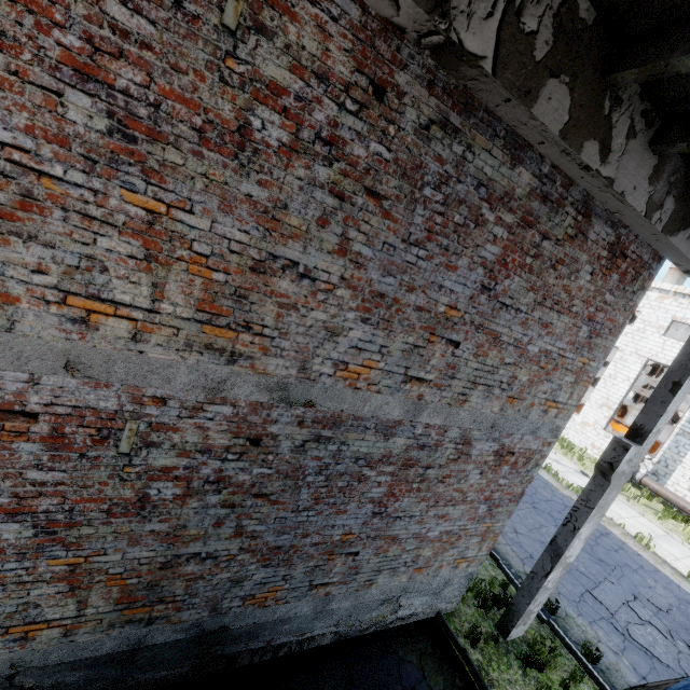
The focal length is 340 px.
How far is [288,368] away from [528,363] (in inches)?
145

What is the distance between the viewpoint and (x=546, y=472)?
1667 cm

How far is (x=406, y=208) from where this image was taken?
3.39 meters

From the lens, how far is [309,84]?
8.76 ft

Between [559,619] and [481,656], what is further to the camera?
[559,619]

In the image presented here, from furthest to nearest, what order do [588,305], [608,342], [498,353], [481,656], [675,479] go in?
[675,479] → [481,656] → [608,342] → [588,305] → [498,353]

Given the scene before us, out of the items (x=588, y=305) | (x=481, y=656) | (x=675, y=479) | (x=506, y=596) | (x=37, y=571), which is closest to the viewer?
(x=37, y=571)

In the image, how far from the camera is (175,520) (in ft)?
12.1

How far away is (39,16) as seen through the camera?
6.57 ft

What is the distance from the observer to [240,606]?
464 centimetres

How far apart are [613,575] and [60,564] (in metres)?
14.2

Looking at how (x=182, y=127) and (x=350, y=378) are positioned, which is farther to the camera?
(x=350, y=378)

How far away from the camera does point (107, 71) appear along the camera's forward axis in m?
2.20

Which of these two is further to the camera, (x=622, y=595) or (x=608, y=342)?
(x=622, y=595)

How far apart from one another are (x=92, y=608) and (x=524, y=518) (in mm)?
12665

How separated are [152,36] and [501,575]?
1173cm

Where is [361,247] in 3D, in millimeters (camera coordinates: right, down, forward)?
(163, -950, 3359)

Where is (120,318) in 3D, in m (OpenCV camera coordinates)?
(-1.80, -0.21, 2.76)

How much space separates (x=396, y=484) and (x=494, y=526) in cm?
313

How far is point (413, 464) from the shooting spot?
4953mm

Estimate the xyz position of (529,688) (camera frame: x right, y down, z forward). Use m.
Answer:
(3.45, 6.41, 6.44)

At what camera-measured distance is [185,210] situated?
2.66 meters

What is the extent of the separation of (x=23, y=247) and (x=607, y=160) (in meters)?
4.81
